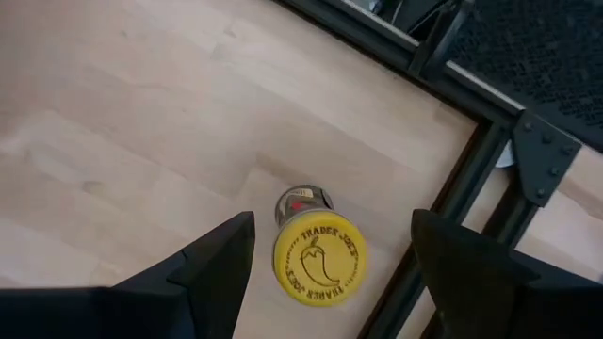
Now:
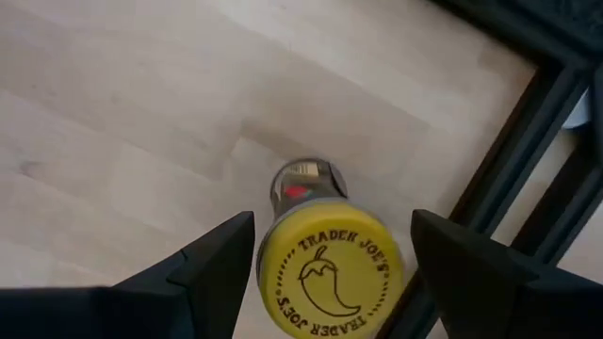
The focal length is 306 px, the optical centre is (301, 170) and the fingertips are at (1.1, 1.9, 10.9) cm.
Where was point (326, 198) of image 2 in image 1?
[318, 208]
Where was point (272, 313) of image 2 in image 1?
[282, 281]
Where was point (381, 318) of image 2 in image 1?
[353, 289]
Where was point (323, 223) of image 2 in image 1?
[316, 222]
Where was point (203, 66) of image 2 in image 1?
[228, 114]
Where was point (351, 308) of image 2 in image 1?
[334, 281]
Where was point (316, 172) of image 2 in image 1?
[311, 195]
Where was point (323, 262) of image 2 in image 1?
[316, 248]
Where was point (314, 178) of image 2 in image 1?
[310, 198]
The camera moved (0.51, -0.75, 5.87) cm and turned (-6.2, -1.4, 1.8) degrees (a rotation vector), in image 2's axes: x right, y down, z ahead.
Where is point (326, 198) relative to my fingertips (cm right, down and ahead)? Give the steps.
In image 1: (318, 208)
Lens distortion: small
With the camera's turn undone = (318, 208) rotated by (6.2, 1.4, -1.8) degrees = (326, 174)
Disparity in y = 174 - 198 = -24 px
Pixels from centre = 174 - 170 = 4 px
Depth = (focal length * move down - pixels from centre * move ahead) / disparity = (306 * (-0.75) - 4 * 5.87) / (-24) = (-229.5 - 23.48) / (-24) = -252.98 / (-24) = 10.5 cm
Right of the camera = (x - centre x) * depth / focal length = (326 - 301) * 10.5 / 306 = 0.9 cm
Down from the camera = (y - centre y) * depth / focal length = (198 - 170) * 10.5 / 306 = 1.0 cm
From the fingertips = (right, down, depth) - fingertips = (0.9, 1.0, 10.5) - (1.1, 1.9, 10.9) = (-0.2, -0.9, -0.4) cm
Between the fingers? yes
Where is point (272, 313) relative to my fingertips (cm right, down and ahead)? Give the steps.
In image 1: (282, 281)
Lens distortion: small
With the camera's turn undone = (282, 281) rotated by (6.2, 1.4, -1.8) degrees = (293, 245)
Disparity in y = 245 - 313 = -68 px
Pixels from centre = 245 - 170 = 75 px
Depth = (focal length * move down - pixels from centre * move ahead) / disparity = (306 * (-0.75) - 75 * 5.87) / (-68) = (-229.5 - 440.25) / (-68) = -669.75 / (-68) = 9.8 cm
Right of the camera = (x - centre x) * depth / focal length = (272 - 301) * 9.8 / 306 = -0.9 cm
Down from the camera = (y - centre y) * depth / focal length = (313 - 170) * 9.8 / 306 = 4.6 cm
From the fingertips = (right, down, depth) - fingertips = (-0.9, 4.6, 9.8) - (1.1, 1.9, 10.9) = (-2.0, 2.7, -1.1) cm
Between the fingers? no
